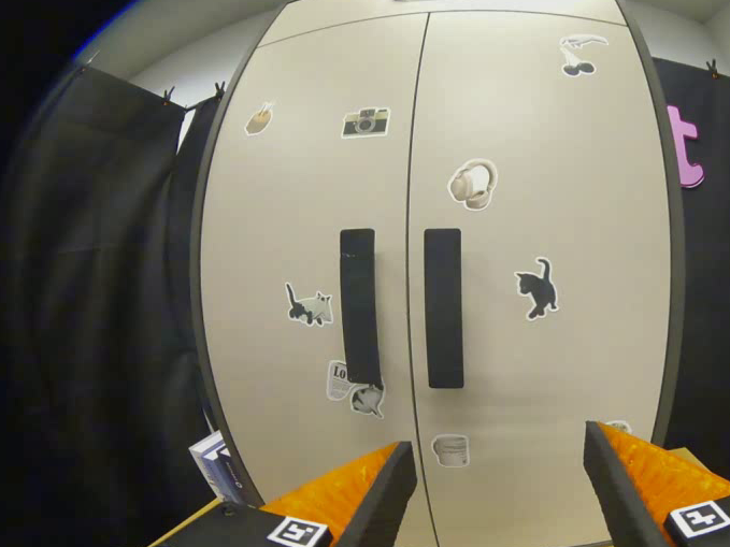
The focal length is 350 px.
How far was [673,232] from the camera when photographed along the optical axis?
0.748ft

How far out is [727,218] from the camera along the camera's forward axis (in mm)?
540

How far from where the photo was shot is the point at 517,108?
0.28 m

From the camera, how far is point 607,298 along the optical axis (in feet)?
0.84

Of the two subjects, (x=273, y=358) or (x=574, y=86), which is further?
(x=273, y=358)

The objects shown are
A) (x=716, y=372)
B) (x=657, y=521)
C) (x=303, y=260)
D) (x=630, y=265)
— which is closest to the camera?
(x=657, y=521)

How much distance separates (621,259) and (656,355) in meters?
0.12

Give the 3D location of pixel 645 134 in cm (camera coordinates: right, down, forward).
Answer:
(26.5, -17.4, 23.7)

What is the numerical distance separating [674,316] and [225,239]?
1.655ft

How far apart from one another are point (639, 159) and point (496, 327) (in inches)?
9.54

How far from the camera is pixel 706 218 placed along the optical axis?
0.57m

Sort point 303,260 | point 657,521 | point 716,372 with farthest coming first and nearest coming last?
point 716,372 > point 303,260 > point 657,521

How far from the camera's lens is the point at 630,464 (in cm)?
7.5

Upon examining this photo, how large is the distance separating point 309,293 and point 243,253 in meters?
0.10

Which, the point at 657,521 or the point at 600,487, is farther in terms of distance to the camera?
the point at 600,487

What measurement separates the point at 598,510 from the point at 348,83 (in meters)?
0.66

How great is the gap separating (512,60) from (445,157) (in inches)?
6.17

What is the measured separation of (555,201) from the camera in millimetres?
273

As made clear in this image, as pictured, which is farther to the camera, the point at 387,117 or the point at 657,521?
the point at 387,117

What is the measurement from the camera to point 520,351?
286 millimetres

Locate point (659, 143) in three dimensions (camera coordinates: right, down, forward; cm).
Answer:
(28.0, -16.4, 23.1)

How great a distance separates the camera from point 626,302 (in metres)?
0.25

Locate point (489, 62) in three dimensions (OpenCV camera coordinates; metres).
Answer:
(0.108, -0.264, 0.293)
